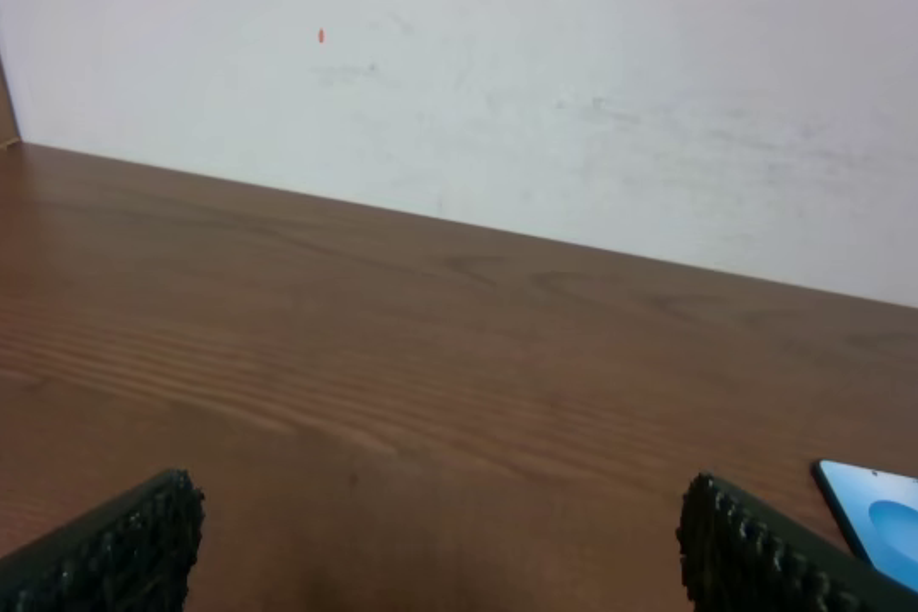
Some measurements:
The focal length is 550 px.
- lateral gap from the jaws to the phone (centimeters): right 26.4
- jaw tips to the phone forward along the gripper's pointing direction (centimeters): 15.5
